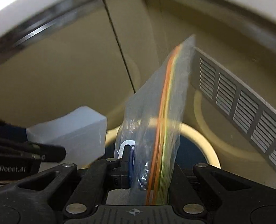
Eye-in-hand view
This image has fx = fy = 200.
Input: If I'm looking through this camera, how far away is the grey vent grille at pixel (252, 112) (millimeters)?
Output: 217 mm
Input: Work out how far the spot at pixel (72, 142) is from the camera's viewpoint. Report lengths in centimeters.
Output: 22.0 cm
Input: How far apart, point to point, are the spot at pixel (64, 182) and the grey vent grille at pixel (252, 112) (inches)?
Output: 8.8 in
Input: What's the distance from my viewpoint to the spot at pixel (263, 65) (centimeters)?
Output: 16.3 cm
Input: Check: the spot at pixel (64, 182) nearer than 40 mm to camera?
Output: no
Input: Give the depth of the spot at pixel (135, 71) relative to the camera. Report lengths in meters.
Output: 0.410 m
